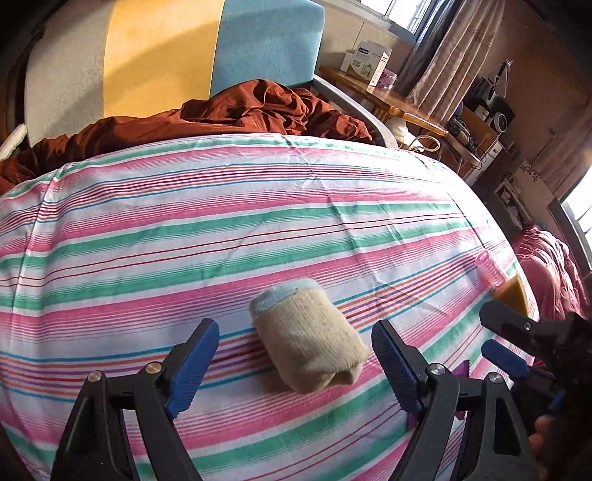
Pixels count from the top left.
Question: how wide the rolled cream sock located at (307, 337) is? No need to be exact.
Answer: Roughly 5 cm

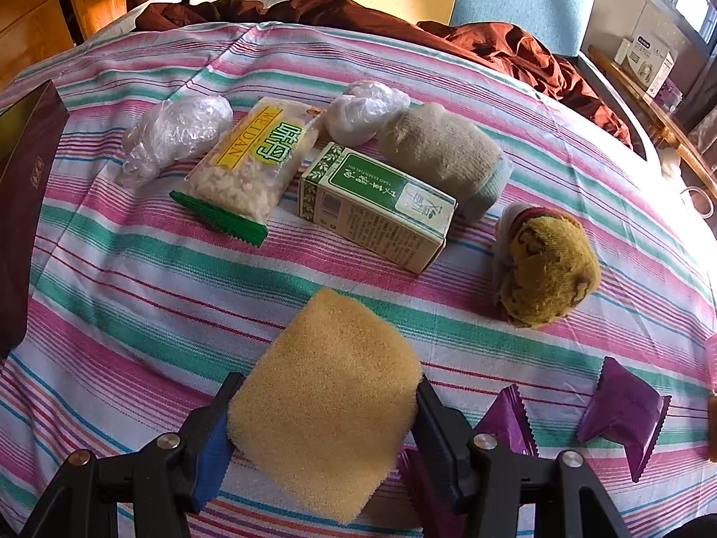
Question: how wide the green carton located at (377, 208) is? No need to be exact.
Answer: Roughly 4 cm

